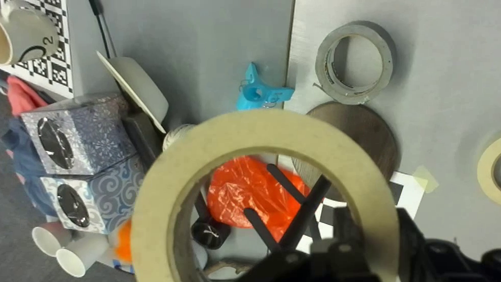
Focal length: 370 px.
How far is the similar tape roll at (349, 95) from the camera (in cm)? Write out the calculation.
Real size: about 10.3 cm
Edges: (354, 22), (354, 104)
Size in the image = 104 - 22 = 82 px
Depth = focal length * real size / size in the image = 370 * 10.3 / 82 = 46.5 cm
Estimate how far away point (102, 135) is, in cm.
65.1
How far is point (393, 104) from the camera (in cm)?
54.8
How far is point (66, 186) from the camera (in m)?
0.679
